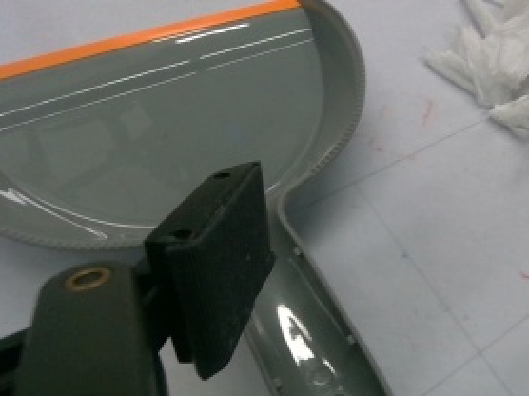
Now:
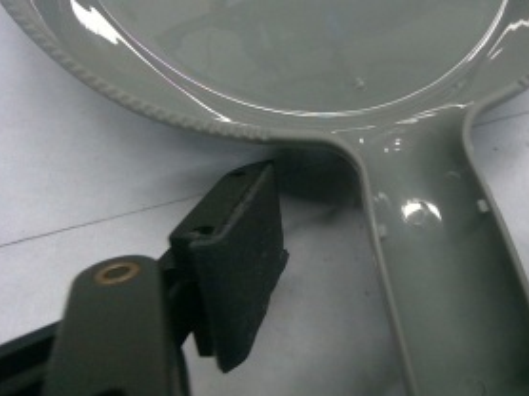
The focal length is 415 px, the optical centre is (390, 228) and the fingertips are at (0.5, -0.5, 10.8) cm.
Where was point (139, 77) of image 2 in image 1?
[45, 223]
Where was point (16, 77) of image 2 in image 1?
out of view
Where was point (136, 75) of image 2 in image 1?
[42, 222]
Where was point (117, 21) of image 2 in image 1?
[26, 195]
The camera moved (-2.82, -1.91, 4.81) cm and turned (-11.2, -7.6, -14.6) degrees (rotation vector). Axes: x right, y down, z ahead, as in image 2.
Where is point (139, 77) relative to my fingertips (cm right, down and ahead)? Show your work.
Same point in image 1: (45, 223)
Lens distortion: small
Corrected for the turn = (45, 223) rotated by (11.2, 7.6, 14.6) degrees = (139, 69)
Disparity in y = 69 - 77 = -8 px, too small to triangulate
Depth ≈ 11.3 cm
Right of the camera = (x - centre x) · depth / focal length = (139 - 390) · 11.3 / 415 = -6.8 cm
Down from the camera = (y - centre y) · depth / focal length = (77 - 228) · 11.3 / 415 = -4.1 cm
Offset = (right, down, depth) - fingertips = (-6.8, -4.1, 11.3) - (0.5, -0.5, 10.8) = (-7.3, -3.6, 0.5) cm
Between the fingers? no
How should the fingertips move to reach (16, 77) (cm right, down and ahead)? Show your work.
Same point in image 1: out of view, so can't triangulate
Depth ≈ 11.8 cm
Right of the camera ≈ -10.8 cm
Down from the camera ≈ -4.4 cm
Offset = (right, down, depth) - fingertips = (-10.8, -4.4, 11.8) - (0.5, -0.5, 10.8) = (-11.3, -3.9, 1.0) cm
Between the fingers? no
